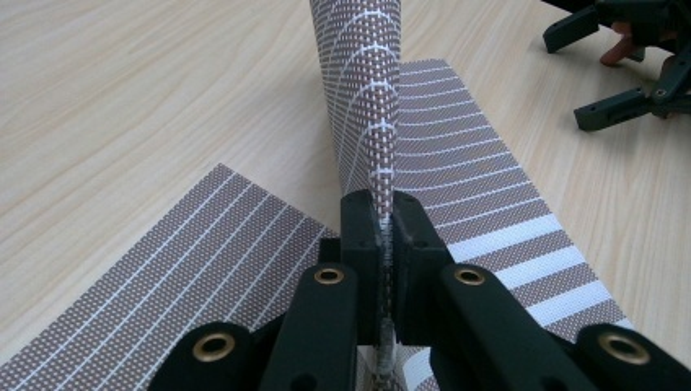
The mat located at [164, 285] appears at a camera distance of 175 millimetres.
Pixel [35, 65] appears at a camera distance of 247 millimetres.
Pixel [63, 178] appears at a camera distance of 203 millimetres.
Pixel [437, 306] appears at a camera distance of 76 millimetres.
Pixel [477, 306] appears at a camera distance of 62 millimetres.
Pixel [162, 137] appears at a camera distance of 225 millimetres.
